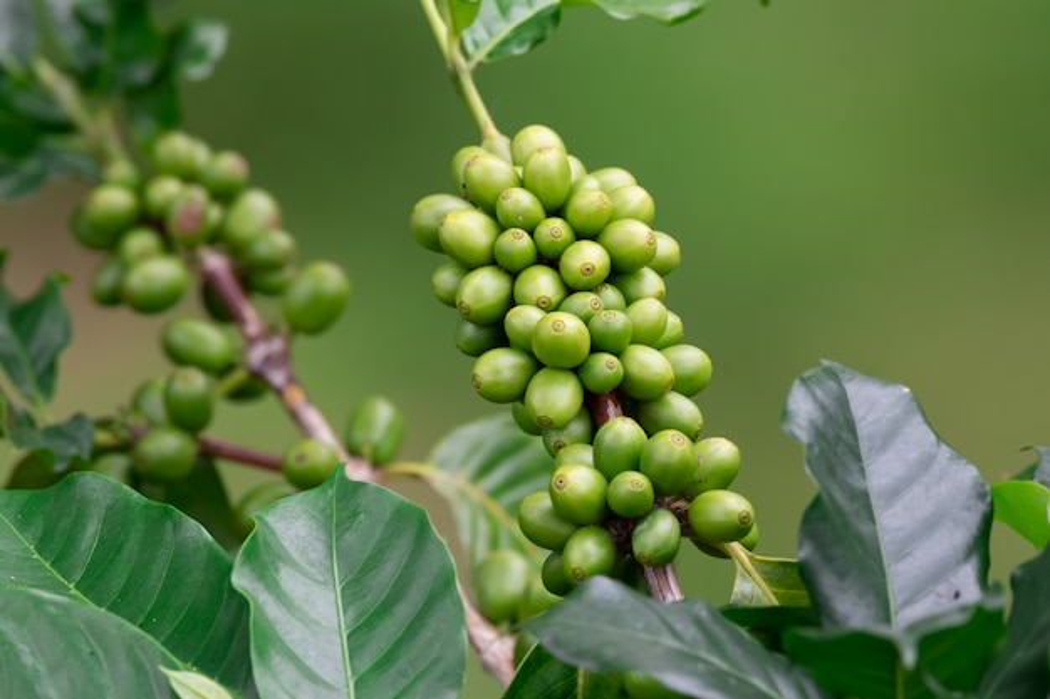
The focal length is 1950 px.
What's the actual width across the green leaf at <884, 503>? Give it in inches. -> 1.6 in
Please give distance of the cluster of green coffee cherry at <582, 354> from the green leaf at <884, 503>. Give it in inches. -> 3.0 in
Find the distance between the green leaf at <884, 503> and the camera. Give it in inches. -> 16.5 in
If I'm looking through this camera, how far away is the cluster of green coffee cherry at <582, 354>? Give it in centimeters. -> 44.1 cm
